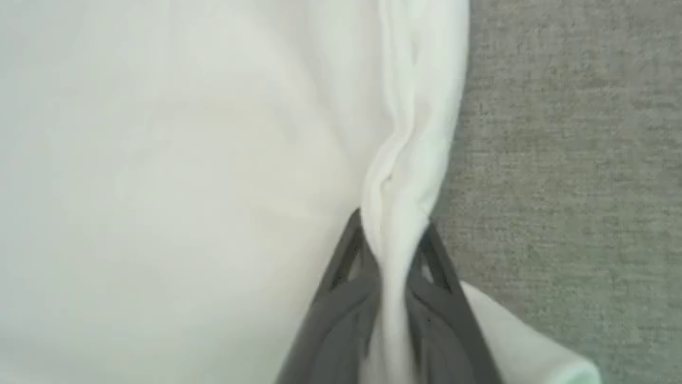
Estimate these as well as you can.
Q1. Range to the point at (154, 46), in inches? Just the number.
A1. 5.3

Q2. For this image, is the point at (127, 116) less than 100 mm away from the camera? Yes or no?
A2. no

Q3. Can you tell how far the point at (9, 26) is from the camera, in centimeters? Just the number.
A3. 15.2

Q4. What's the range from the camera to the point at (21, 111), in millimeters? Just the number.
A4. 150

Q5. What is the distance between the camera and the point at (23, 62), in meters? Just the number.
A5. 0.150

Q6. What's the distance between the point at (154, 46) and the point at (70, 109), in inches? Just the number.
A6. 1.4

